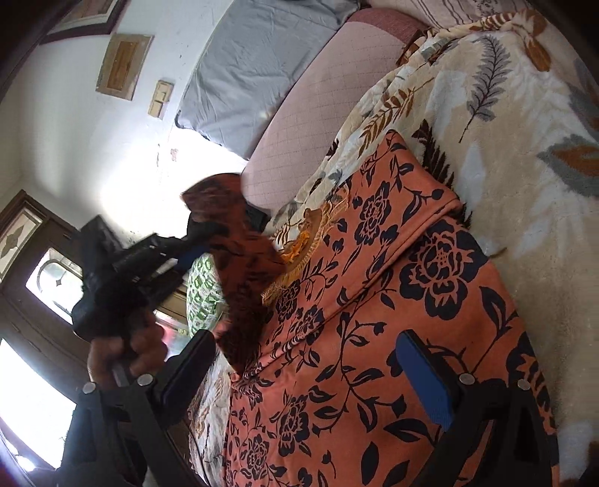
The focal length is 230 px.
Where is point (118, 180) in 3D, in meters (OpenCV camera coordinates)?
(-1.026, -0.462, 0.907)

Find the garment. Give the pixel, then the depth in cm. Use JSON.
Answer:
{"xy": [374, 299], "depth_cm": 19.3}

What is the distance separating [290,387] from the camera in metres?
0.251

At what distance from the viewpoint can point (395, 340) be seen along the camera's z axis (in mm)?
159

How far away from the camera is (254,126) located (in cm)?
61.1

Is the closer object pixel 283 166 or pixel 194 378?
pixel 194 378

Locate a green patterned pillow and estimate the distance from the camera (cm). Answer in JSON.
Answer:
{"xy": [202, 292], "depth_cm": 72.0}

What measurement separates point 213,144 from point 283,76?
1.364 feet

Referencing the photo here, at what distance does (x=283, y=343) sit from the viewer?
31.9 cm

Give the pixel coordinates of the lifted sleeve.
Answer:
(239,255)

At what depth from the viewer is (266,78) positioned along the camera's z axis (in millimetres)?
502

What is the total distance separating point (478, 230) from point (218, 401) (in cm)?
60.4

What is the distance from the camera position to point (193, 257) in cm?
18.4

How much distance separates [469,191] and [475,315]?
106mm

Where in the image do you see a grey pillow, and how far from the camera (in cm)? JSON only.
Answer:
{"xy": [254, 75], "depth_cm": 50.1}

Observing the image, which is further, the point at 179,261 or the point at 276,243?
the point at 276,243

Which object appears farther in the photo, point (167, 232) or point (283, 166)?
point (167, 232)

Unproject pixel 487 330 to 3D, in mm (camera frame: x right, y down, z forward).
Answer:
(104, 37, 95)

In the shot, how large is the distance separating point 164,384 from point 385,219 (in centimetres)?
21.7

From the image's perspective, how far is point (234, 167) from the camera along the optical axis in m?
0.844

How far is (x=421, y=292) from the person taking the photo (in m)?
0.154

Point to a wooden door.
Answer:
(37,281)
